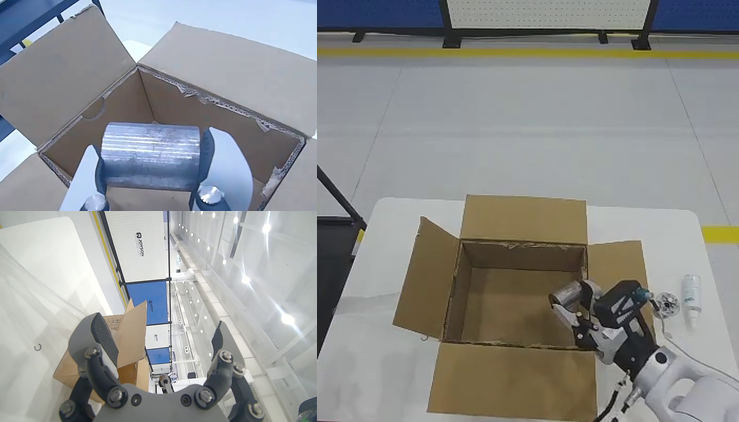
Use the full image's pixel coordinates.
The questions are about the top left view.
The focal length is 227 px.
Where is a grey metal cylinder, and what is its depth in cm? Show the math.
Location: (147, 149)
Edge pixels: (149, 189), (153, 124)
Apparent size = √((153 - 149)² + (189 - 124)²) = 65 px
True size ≈ 3.3 cm
Distance = focal length × true size / apparent size = 227 × 3.3 / 65 = 11.5 cm
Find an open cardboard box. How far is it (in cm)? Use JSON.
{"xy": [236, 101], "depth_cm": 31.1}
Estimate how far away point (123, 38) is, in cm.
190.0
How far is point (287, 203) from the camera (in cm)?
22.3
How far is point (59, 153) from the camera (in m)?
0.370
